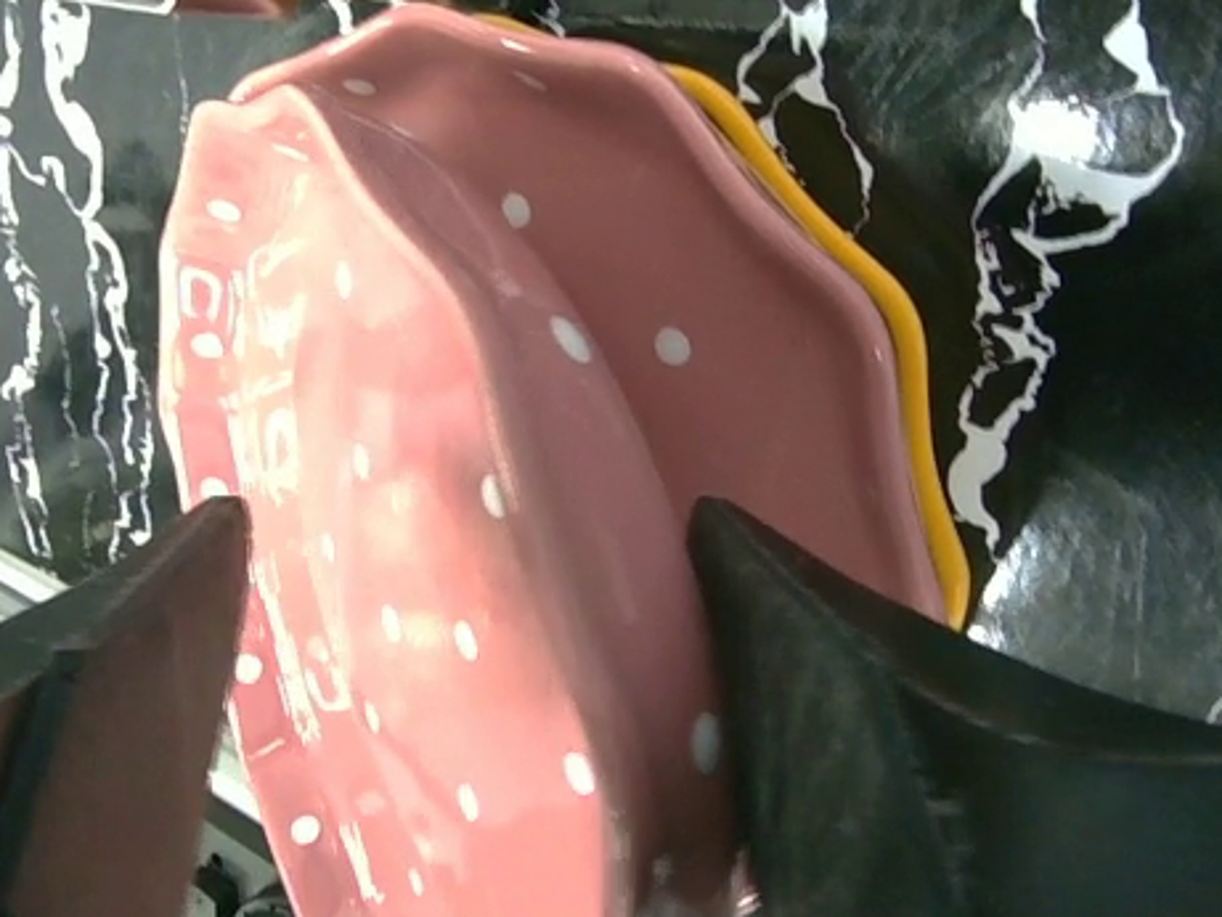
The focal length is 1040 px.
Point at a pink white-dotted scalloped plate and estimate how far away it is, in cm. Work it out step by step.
Location: (751, 356)
Edge pixels: (380, 19), (924, 528)
Span in the image = √((924 − 380)² + (528 − 19)²) = 745 px
Physical span ≈ 12.7 cm
Distance = focal length × physical span ÷ span in the image = 1040 × 12.7 ÷ 745 = 17.7 cm
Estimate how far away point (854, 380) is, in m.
0.159
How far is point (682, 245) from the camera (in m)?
0.173
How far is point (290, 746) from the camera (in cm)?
20.5
